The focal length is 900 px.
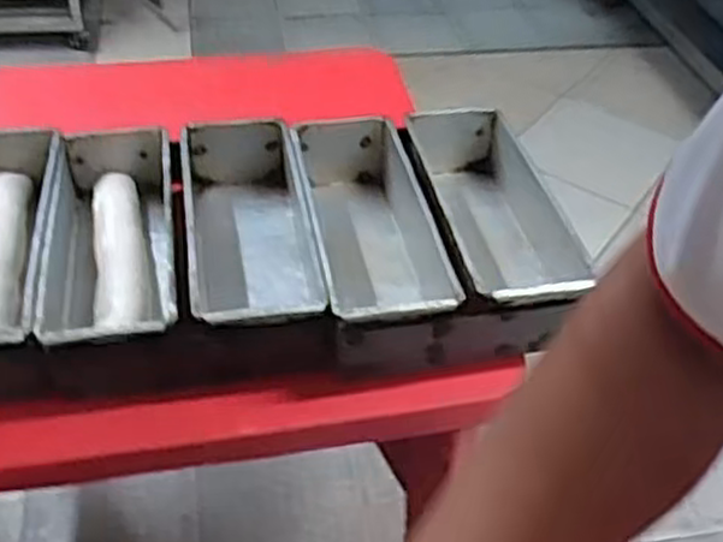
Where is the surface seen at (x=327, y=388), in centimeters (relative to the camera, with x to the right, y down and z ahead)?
(-3.5, 12.1, 93.7)

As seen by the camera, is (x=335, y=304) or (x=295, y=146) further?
(x=295, y=146)

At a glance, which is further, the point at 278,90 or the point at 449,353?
the point at 278,90

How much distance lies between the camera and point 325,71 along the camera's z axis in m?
1.654

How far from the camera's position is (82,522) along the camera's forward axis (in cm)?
158.8

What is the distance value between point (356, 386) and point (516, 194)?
38.6 cm

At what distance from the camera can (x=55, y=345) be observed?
85.3cm

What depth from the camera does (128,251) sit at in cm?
105.3

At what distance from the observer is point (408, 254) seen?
1.093m

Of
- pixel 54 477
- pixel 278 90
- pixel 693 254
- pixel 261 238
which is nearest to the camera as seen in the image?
pixel 693 254

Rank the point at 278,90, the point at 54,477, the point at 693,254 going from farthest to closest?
the point at 278,90 > the point at 54,477 > the point at 693,254

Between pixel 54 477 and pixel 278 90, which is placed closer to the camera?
pixel 54 477

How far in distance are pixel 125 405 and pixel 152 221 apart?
0.289m

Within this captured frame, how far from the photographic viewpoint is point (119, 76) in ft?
4.965

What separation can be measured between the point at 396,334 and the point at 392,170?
0.331m

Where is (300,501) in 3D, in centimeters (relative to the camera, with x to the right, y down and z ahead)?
(-11.2, 41.8, 166.3)

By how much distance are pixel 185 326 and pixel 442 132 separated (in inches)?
19.30

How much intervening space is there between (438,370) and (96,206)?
0.464 meters

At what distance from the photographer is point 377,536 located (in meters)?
1.595

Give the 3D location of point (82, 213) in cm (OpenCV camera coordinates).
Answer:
(-34.7, -7.3, 111.7)

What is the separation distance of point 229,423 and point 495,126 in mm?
544

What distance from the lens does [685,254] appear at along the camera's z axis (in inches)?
14.03

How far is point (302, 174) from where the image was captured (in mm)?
1065
